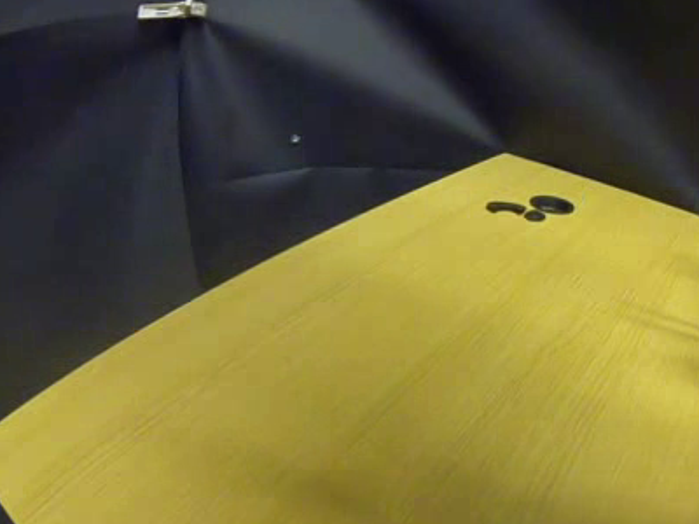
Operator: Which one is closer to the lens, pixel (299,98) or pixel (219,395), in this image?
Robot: Pixel (219,395)
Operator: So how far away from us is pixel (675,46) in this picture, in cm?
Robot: 50.5 cm
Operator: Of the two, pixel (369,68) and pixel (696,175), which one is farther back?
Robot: Pixel (369,68)
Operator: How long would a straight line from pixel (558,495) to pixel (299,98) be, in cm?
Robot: 60.8 cm
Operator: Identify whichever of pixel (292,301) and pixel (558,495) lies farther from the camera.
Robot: Pixel (292,301)
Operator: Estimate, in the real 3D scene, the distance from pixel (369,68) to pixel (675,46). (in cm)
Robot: 37.1 cm
